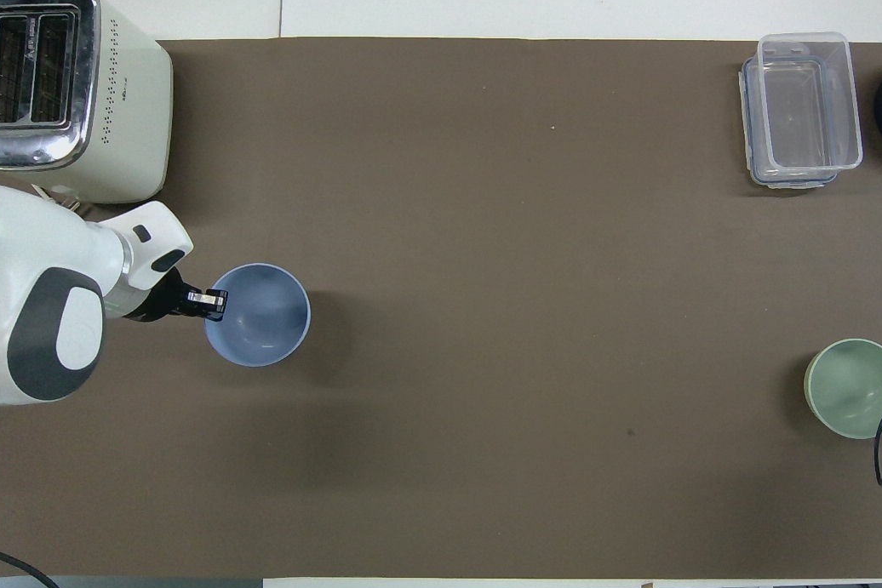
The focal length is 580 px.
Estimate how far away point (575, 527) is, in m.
0.817
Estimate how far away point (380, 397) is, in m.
0.843
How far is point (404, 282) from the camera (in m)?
0.857
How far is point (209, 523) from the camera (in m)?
0.813
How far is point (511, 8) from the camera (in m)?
0.914
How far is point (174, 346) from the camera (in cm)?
84.8
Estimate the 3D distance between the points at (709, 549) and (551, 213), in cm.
52.8
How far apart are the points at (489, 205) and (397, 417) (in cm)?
33.9
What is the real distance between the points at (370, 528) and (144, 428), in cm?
35.8
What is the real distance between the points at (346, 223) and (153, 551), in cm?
53.0
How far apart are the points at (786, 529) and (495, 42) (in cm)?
82.8
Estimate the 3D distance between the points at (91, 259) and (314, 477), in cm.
43.3
